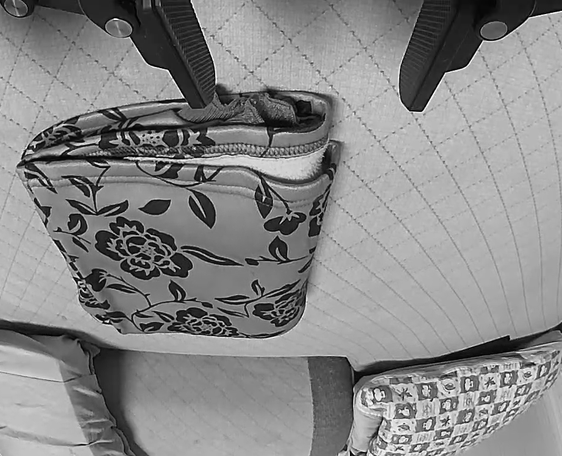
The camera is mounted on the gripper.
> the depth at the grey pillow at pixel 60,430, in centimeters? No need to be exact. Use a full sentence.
Looking through the camera, the grey pillow at pixel 60,430 is about 52 cm away.
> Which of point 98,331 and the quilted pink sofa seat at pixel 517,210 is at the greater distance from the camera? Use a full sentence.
Comparing point 98,331 with the quilted pink sofa seat at pixel 517,210, the object at greater depth is point 98,331.
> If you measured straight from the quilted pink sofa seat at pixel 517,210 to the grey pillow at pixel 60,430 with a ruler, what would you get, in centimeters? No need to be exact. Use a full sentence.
From the quilted pink sofa seat at pixel 517,210 to the grey pillow at pixel 60,430 it is 77 cm.
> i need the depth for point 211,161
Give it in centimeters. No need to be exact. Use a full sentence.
In camera coordinates, point 211,161 has a depth of 23 cm.
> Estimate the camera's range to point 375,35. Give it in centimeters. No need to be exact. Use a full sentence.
Point 375,35 is at a depth of 20 cm.
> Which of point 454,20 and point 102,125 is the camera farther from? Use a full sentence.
Between point 454,20 and point 102,125, the greater distance from the camera belongs to point 102,125.
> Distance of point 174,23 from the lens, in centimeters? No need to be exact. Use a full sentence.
Measured from the camera, point 174,23 is 8 cm away.
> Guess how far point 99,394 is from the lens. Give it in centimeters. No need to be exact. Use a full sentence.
The range from the camera to point 99,394 is 58 cm.
